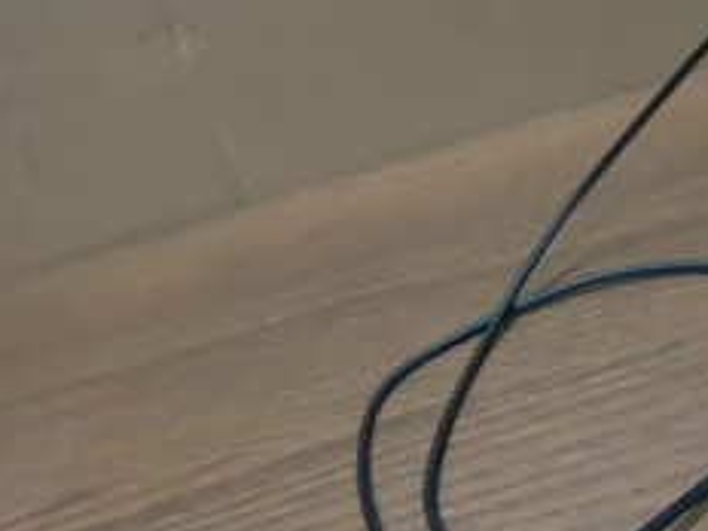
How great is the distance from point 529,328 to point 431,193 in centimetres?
16.4

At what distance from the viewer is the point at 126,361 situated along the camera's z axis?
1.778 feet

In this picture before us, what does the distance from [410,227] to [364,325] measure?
0.298ft

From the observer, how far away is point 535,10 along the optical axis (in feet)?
1.926

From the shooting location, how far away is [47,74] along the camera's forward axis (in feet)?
2.074

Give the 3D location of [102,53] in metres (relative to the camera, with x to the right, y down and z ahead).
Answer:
(-0.156, -0.134, 0.622)

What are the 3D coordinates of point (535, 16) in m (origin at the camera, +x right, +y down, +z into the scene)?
(0.111, -0.152, 0.589)

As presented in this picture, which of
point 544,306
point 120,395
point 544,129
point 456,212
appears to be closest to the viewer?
point 544,306

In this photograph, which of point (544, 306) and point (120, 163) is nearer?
point (544, 306)

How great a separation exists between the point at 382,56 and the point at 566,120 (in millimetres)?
120

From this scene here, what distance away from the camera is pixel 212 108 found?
25.01 inches

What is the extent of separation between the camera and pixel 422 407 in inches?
16.41

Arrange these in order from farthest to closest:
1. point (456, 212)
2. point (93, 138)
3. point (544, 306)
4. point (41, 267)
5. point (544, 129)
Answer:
point (41, 267)
point (93, 138)
point (544, 129)
point (456, 212)
point (544, 306)

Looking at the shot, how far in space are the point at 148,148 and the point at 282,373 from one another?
0.240 metres

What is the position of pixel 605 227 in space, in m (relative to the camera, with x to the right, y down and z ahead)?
(0.125, -0.019, 0.484)

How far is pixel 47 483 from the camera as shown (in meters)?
0.470

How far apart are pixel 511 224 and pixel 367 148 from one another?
152 millimetres

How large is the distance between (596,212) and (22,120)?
1.231ft

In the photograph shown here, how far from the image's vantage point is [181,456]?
0.450m

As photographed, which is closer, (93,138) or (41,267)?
(93,138)

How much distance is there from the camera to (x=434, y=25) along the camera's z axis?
597 millimetres

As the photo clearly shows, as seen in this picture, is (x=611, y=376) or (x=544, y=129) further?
(x=544, y=129)

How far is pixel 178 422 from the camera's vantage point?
0.472 metres
